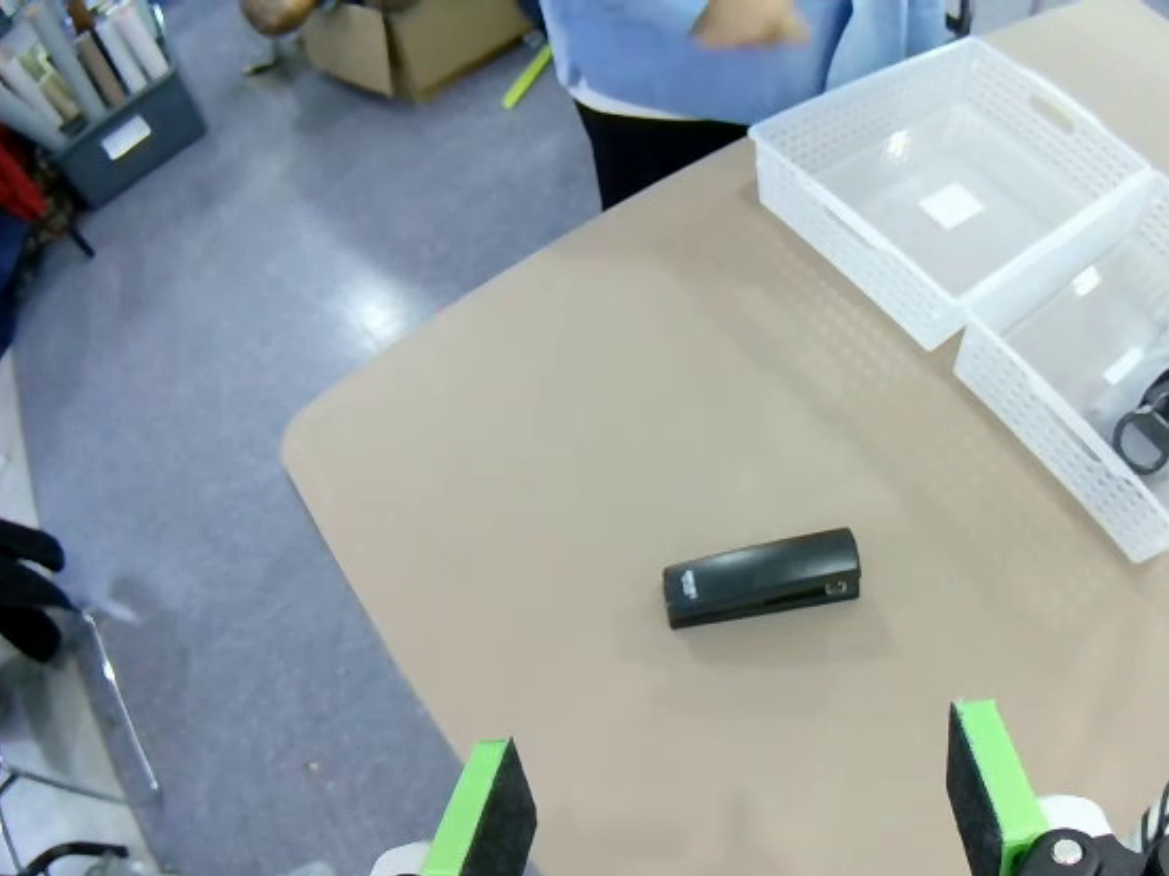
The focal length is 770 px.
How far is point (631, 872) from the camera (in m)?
0.415
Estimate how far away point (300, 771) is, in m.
1.308
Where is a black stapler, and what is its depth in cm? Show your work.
Pixel: (805, 571)
Edges: (664, 594), (858, 561)
Size in pixels = sqrt((858 - 664)^2 + (594 - 561)^2) = 197 px
Physical size: about 11.3 cm
Distance from the camera = focal length * physical size / size in pixels = 770 * 11.3 / 197 = 44.2 cm
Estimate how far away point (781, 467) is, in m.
0.508
